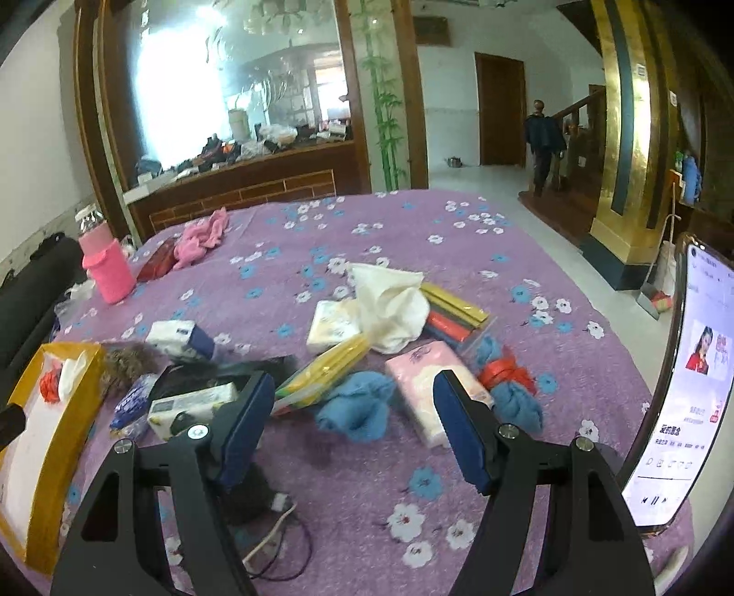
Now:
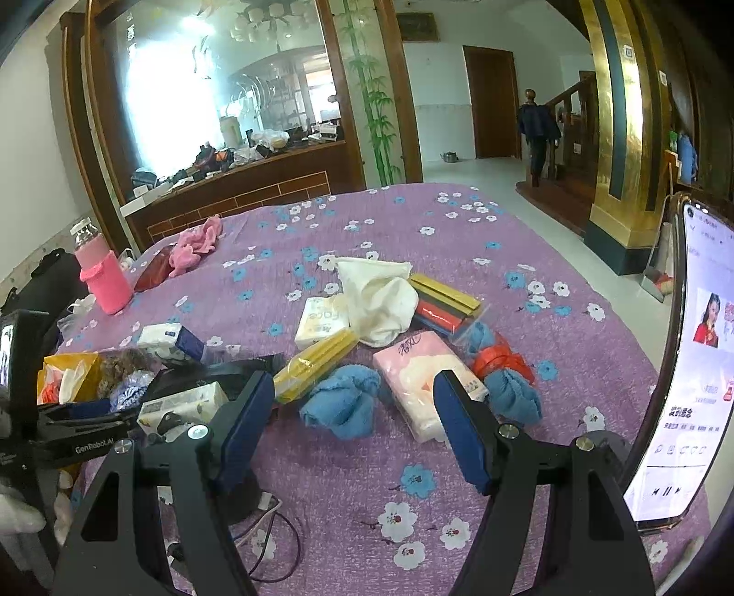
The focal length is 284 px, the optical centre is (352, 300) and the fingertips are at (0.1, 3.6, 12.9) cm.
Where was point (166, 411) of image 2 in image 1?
[178, 410]
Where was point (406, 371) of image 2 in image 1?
[418, 379]
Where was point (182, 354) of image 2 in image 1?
[193, 352]
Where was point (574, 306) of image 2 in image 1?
[575, 323]
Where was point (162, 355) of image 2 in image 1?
[172, 353]
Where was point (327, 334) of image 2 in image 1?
[340, 339]
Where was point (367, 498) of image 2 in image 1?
[377, 499]
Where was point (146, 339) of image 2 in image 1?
[156, 335]
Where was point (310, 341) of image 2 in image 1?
[323, 345]
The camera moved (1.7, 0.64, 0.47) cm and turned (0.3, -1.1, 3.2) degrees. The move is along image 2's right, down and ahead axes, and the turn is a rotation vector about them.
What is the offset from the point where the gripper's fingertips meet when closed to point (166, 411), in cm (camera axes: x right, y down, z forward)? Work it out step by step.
Same point in image 1: (178, 410)
Lens distortion: too large to triangulate
Estimated depth ~ 15.2 cm
Right of the camera ~ -12.7 cm
Down from the camera ~ 7.5 cm
Offset = (right, down, depth) - fingertips = (-12.7, 7.5, 15.2) - (0.1, 3.6, 12.9) = (-12.8, 3.9, 2.3) cm
If I closed now, would that point be between the fingertips? no
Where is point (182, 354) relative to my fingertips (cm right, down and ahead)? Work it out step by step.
Same point in image 1: (193, 352)
Lens distortion: too large to triangulate
Estimated depth ~ 19.6 cm
Right of the camera ~ -13.7 cm
Down from the camera ~ 4.3 cm
Offset = (right, down, depth) - fingertips = (-13.7, 4.3, 19.6) - (0.1, 3.6, 12.9) = (-13.8, 0.7, 6.7) cm
If I closed now, would that point be between the fingertips? no
